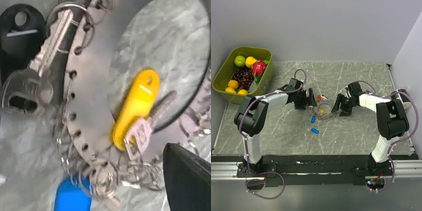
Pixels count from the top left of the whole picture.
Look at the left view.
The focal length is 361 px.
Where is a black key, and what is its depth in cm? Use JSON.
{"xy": [18, 43], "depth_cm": 15.2}
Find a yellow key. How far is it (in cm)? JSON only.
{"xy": [135, 103], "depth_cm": 20.3}
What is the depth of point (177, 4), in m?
0.200
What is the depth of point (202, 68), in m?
0.234
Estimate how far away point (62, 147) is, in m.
0.192
